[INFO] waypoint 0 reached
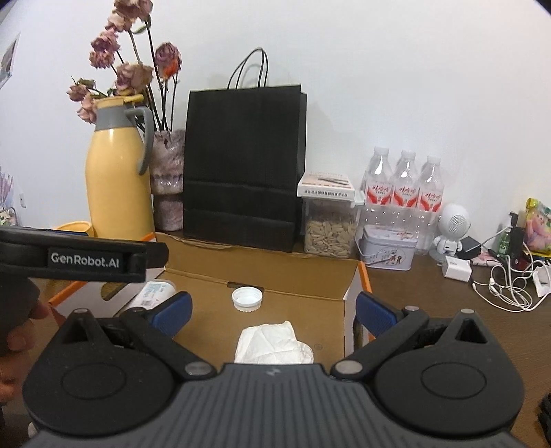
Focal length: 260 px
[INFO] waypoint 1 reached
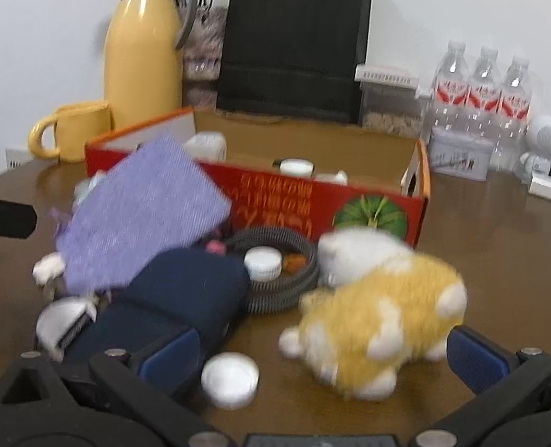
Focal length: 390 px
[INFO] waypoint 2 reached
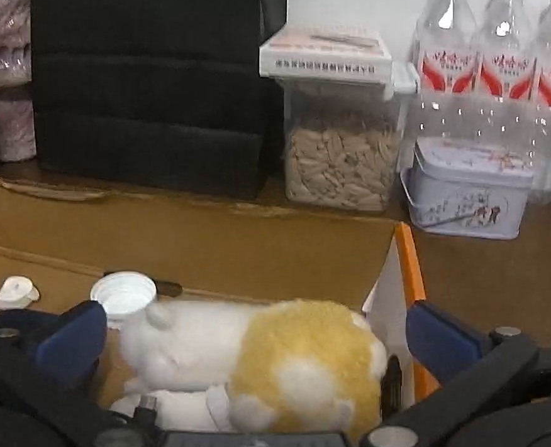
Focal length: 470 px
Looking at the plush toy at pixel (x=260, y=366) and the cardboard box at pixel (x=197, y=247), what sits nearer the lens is the plush toy.
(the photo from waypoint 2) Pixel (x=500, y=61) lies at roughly 395 millimetres from the camera.
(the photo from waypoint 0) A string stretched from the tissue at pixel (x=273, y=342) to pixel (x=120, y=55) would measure 863 millimetres.
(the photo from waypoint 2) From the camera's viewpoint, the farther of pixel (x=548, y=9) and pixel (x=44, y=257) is pixel (x=548, y=9).
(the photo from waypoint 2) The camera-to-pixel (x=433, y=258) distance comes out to 361 millimetres.
